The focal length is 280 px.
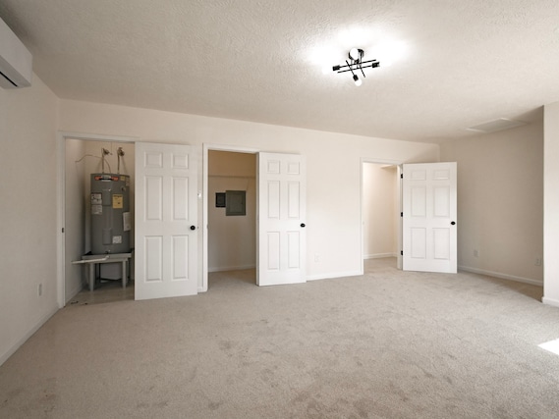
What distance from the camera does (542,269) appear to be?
4189mm

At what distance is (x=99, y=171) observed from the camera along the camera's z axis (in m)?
4.71

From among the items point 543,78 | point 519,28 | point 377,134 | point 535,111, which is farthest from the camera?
point 377,134

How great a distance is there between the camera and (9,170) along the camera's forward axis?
2399 mm

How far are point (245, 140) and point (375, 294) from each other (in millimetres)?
2894

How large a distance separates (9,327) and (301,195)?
3.51 metres

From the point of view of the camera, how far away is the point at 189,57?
250 cm

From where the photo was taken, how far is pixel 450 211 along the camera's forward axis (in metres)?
5.04

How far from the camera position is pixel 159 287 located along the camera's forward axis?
377 cm

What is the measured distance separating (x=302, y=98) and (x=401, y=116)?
158 cm

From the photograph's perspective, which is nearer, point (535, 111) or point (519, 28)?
point (519, 28)

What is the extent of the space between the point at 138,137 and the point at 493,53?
156 inches

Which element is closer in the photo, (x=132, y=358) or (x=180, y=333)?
(x=132, y=358)

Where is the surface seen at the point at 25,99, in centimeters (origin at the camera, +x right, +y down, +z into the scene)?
(-230, -100, 267)

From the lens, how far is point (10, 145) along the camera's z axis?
2419 mm

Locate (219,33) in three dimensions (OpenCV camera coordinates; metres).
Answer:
(-0.45, -1.32, 2.15)

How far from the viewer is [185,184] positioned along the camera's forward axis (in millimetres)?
3856

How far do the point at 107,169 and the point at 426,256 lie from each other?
576 cm

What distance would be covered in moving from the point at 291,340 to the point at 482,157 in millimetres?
4784

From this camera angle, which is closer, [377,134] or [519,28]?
[519,28]

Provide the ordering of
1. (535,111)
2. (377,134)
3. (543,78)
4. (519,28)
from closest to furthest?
(519,28) < (543,78) < (535,111) < (377,134)

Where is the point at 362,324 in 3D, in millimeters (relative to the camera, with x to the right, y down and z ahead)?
(844, 1170, 2856)

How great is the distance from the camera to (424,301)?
3.51 metres
